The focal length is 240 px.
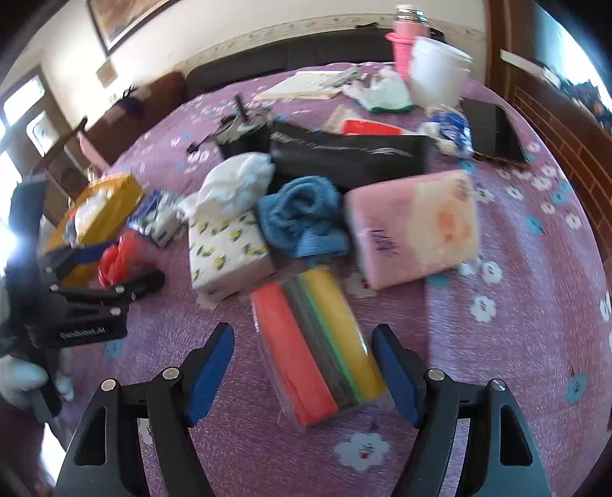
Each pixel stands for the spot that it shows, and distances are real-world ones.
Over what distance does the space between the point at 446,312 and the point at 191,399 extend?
0.445ft

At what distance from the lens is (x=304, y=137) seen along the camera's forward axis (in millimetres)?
157

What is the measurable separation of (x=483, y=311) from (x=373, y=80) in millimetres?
399

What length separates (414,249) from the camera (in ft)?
0.38

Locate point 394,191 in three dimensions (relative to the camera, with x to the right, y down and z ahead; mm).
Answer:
(48, -37, 111)

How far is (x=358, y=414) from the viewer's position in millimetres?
101

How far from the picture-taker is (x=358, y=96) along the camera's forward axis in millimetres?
265

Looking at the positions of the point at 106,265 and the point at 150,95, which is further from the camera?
the point at 150,95

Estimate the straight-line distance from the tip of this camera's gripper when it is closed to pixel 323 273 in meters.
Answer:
0.03

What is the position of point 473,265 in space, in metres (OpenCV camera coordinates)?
(0.116, 0.001, 0.129)

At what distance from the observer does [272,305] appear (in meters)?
0.12

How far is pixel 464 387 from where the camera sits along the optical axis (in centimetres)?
6.2

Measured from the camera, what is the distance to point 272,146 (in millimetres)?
162

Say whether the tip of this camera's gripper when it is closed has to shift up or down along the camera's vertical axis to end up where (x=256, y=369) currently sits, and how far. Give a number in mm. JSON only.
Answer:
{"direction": "down", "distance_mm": 25}

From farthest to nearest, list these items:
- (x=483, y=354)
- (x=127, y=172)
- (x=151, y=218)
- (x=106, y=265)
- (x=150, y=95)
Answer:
1. (x=150, y=95)
2. (x=127, y=172)
3. (x=151, y=218)
4. (x=106, y=265)
5. (x=483, y=354)

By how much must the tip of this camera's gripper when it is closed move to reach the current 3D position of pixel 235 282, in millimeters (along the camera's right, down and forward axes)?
(-44, -25, 17)

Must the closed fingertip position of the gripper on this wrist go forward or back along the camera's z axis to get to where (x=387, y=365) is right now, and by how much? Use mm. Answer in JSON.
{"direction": "back", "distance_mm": 41}

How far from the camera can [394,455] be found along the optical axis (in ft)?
0.27

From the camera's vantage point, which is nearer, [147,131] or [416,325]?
[416,325]

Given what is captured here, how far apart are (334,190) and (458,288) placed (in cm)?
9.7

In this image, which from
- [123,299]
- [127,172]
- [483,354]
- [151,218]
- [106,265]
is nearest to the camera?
[483,354]

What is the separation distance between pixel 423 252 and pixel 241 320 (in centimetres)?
11.6

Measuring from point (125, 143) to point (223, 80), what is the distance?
2.526ft

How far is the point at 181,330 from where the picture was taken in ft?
0.49

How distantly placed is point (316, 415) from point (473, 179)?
0.23 m

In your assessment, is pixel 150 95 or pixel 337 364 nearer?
pixel 337 364

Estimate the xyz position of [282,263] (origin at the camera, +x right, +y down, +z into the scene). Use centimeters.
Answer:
(-1.4, 0.0, 16.1)
